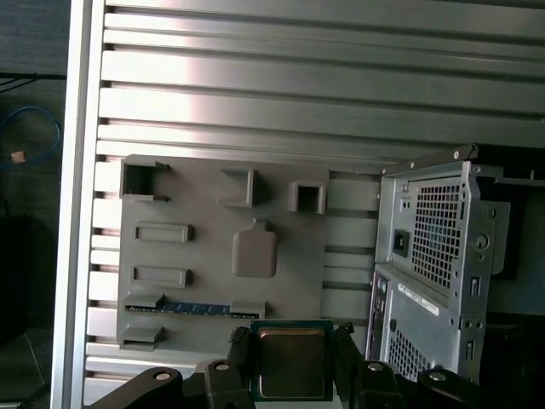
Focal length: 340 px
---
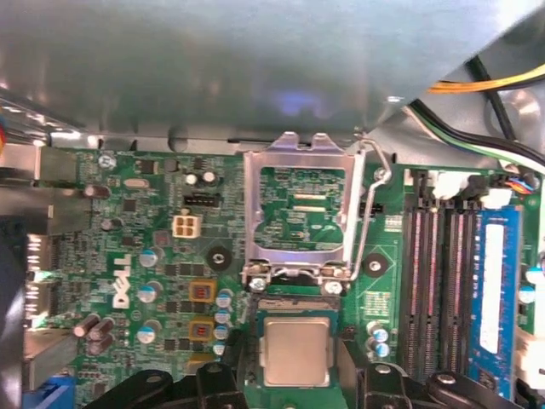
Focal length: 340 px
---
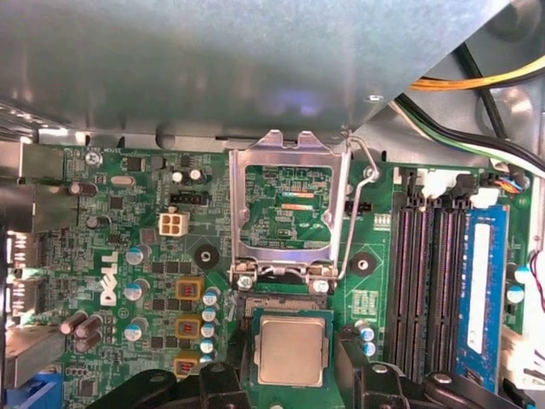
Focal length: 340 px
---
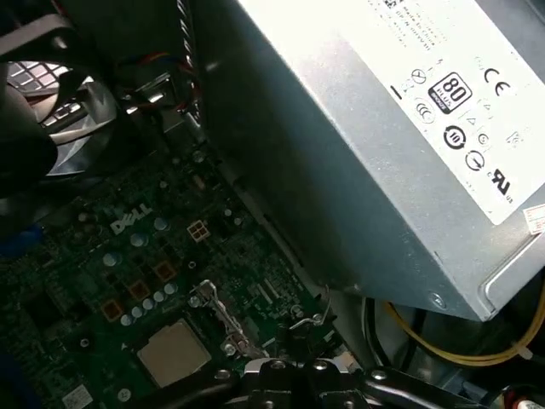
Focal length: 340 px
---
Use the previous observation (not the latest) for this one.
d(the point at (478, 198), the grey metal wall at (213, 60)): 0.126 metres
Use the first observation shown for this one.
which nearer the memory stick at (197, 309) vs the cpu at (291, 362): the cpu
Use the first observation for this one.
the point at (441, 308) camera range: 0.215 metres
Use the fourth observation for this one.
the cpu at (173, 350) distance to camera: 0.197 metres
